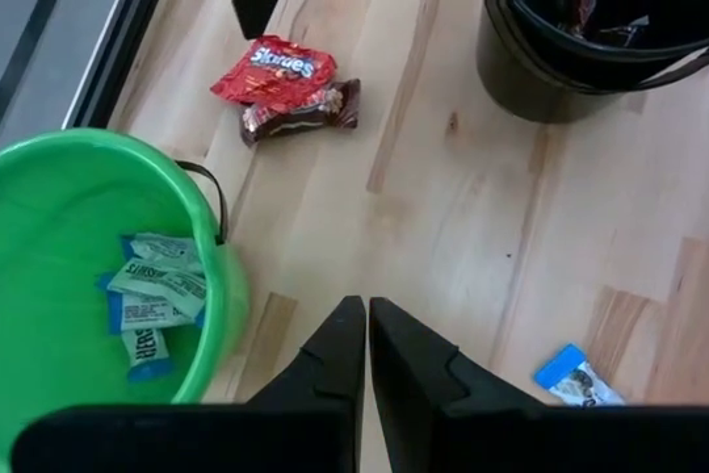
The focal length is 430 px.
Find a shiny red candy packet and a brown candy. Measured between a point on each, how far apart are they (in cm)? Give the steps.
Shiny red candy packet: pixel (281, 71), depth ≈ 33.0 cm
Brown candy: pixel (328, 109), depth ≈ 31.6 cm
Offset in the image plane ≈ 5.0 cm
Depth offset = 33.0 - 31.6 = 1.4 cm
Distance = √(offset in the image plane² + depth offset²) = √(5.0² + 1.4²) = 5.2 cm
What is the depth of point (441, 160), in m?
0.320
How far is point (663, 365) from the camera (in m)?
0.279
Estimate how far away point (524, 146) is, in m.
0.313
